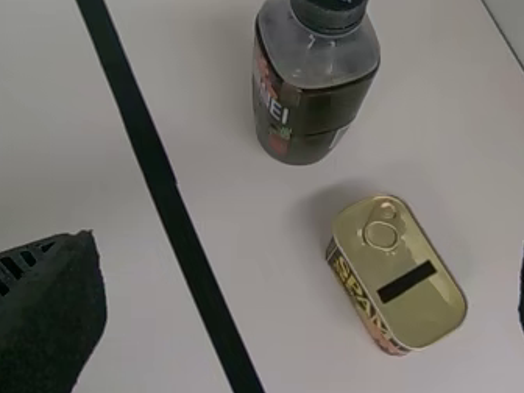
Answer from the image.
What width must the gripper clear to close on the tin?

6.3 centimetres

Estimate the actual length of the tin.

10.2 centimetres

